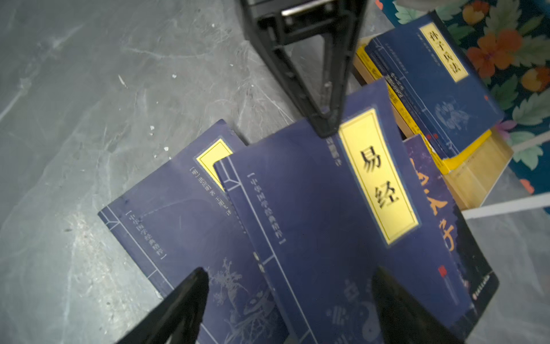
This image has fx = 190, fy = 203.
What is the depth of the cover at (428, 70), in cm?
23.9
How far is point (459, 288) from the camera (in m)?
0.152
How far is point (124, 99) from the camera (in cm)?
20.6
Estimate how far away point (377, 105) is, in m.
0.148
